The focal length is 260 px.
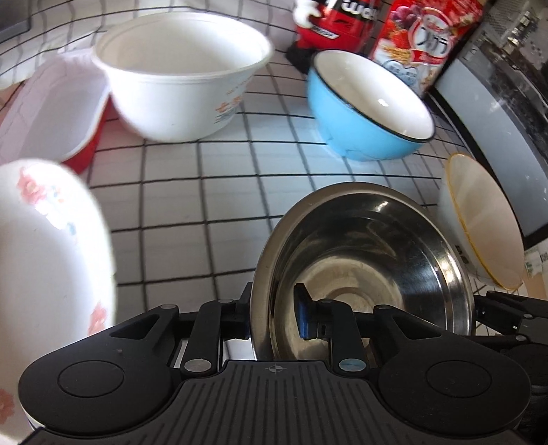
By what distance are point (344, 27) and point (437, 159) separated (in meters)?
0.230

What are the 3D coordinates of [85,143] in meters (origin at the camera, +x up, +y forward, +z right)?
(0.059, 0.151, -0.138)

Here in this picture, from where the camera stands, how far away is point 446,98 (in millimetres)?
378

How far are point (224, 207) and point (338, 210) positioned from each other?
0.088 meters

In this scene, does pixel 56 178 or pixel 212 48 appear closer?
pixel 56 178

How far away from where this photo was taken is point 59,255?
0.443ft

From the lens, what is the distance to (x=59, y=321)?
0.397 ft

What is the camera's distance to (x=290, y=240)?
136 mm

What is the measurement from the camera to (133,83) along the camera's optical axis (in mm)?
136

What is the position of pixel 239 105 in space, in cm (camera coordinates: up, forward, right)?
(12.2, 25.6, -3.6)

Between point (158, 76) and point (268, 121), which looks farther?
point (268, 121)

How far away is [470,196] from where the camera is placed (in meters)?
0.238

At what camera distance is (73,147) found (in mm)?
183

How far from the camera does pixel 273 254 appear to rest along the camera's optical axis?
124 mm

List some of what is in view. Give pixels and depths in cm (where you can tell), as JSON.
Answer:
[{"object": "red robot toy", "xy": [337, 16], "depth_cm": 23.5}, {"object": "steel bowl", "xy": [364, 261], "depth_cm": 18.2}, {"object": "floral bowl", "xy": [42, 254]}, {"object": "cereal bag", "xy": [420, 33], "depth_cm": 24.6}, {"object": "pink-lidded red container", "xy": [46, 111]}, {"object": "dark appliance", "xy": [501, 99]}]

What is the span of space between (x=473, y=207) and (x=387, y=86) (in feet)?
0.561

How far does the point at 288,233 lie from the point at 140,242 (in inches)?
4.25

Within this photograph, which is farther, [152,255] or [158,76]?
[152,255]
